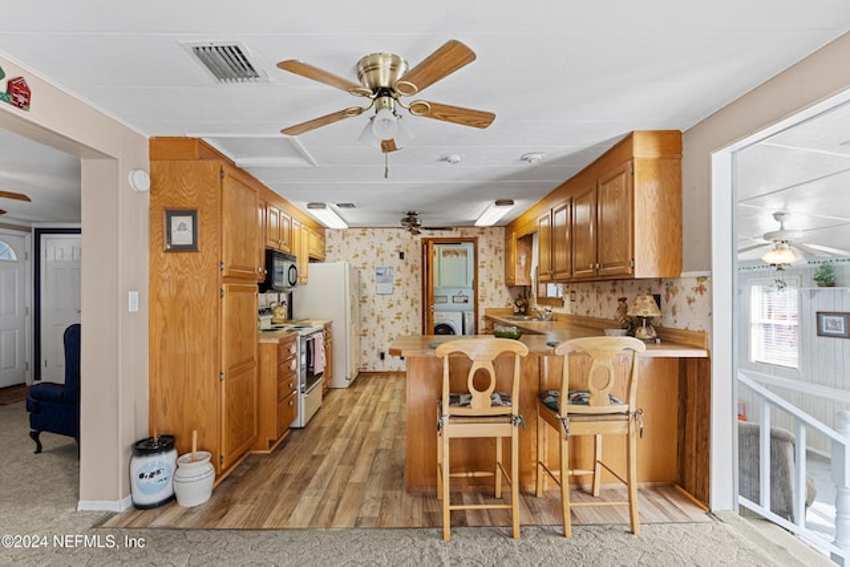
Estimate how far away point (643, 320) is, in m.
2.896
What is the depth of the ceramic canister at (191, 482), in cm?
260.9
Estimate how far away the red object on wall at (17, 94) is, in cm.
191.7
